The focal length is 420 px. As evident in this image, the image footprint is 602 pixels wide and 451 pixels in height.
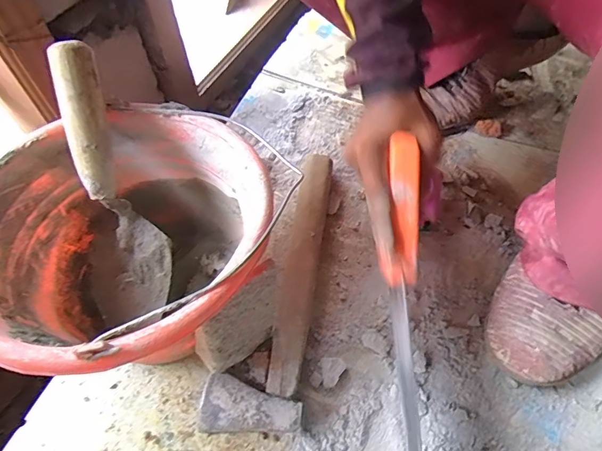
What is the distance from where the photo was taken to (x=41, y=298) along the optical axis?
0.388 meters

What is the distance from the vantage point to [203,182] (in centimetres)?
43.0

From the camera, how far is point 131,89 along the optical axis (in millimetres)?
577

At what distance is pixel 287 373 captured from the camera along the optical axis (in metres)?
0.391

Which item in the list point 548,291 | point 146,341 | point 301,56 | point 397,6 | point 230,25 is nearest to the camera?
point 146,341

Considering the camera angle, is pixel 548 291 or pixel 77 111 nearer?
pixel 77 111

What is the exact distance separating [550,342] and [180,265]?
37.3 centimetres

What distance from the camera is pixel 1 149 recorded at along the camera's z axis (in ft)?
1.619

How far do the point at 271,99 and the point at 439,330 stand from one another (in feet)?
1.279

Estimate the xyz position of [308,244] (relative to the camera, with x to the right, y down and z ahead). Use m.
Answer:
(0.008, 0.021, 0.454)

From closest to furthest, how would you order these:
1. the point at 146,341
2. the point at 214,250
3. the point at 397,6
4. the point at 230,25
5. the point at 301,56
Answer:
1. the point at 146,341
2. the point at 397,6
3. the point at 214,250
4. the point at 301,56
5. the point at 230,25

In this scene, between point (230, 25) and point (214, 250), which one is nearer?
point (214, 250)

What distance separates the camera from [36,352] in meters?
0.271

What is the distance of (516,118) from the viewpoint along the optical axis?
59.9 centimetres

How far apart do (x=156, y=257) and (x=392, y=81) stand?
27.2 cm

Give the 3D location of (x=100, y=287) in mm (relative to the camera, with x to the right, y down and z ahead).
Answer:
(-201, 63, 425)

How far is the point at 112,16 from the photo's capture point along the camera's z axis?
486 millimetres

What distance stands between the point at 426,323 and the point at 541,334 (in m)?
0.103

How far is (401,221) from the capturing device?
35.8 centimetres

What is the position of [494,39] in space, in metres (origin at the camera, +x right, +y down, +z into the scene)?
(0.233, -0.225, 0.512)

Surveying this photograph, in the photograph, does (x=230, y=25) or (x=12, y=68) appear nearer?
(x=12, y=68)

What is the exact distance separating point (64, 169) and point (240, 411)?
281 millimetres

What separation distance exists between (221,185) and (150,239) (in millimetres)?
88
